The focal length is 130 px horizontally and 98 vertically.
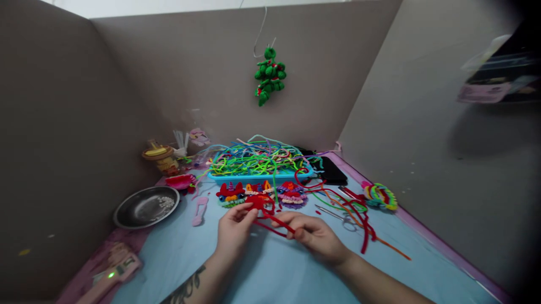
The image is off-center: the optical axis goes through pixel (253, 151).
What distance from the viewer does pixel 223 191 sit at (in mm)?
404

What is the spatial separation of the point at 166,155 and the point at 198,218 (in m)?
0.274

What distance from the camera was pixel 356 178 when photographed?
0.491 meters

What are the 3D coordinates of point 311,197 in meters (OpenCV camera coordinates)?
(0.182, 0.191, 0.417)

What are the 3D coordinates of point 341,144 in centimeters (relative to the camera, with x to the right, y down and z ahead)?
(38.4, -4.5, 58.1)

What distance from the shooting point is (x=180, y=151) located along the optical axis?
1.875 feet

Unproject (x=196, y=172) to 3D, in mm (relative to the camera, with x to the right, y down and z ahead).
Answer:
(-233, 112, 548)

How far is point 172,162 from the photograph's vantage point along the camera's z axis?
46.9 centimetres

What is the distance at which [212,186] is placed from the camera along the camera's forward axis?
48.0 cm

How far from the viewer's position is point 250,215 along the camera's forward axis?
28.7 cm

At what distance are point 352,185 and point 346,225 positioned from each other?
0.606ft

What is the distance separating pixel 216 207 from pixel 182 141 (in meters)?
0.397

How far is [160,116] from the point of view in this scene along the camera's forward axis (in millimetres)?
577

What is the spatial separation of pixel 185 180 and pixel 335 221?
464mm

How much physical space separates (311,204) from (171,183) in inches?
17.56

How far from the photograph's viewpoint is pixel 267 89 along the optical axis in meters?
0.396

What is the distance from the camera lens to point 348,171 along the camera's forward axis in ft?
1.743

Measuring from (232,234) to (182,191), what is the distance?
0.901ft

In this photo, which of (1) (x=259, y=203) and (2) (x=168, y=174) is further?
(2) (x=168, y=174)
